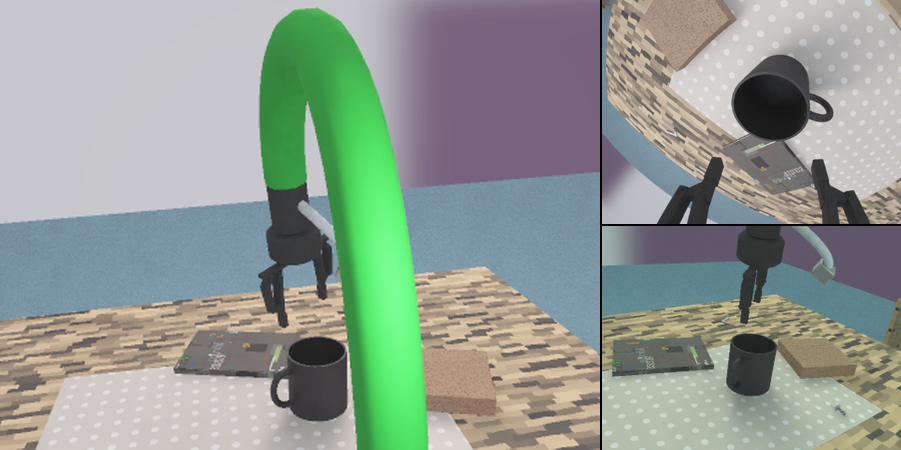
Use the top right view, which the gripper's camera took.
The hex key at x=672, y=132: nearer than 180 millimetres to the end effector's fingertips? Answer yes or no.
No
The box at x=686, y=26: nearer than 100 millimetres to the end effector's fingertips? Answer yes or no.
No
